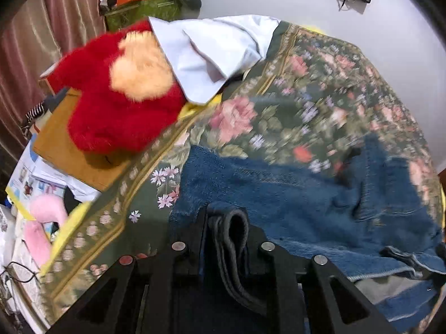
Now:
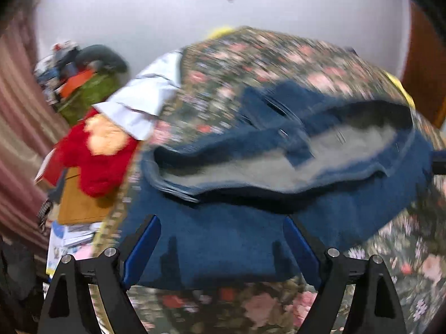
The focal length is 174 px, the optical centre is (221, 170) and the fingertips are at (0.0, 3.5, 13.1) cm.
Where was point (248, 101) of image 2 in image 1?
[372, 160]
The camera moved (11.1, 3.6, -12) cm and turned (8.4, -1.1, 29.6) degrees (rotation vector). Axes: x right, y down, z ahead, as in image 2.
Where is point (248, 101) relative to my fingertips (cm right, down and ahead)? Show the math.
Match in image 1: (372, 160)
Lens distortion: too large to triangulate
Depth by eye ≈ 27.1 cm
Right of the camera ≈ 4.5 cm
Down from the camera ≈ -11.6 cm
From the fingertips = (right, down, depth) - fingertips = (4.5, -11.6, 27.1) - (0.0, 3.5, 13.1) = (4.5, -15.1, 14.0) cm
Between the fingers? no
